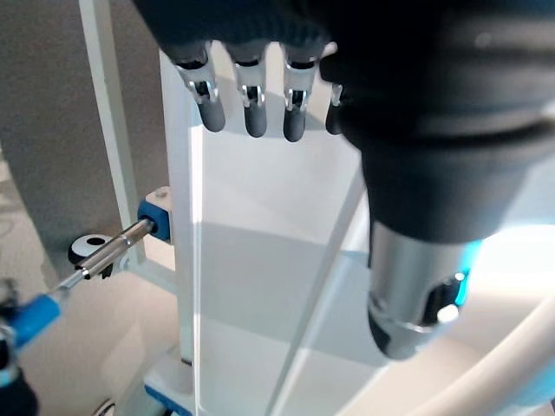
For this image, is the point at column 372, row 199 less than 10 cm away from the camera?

Yes

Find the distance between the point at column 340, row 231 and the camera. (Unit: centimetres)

18.2 cm

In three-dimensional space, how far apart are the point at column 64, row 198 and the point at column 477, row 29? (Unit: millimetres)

699 mm

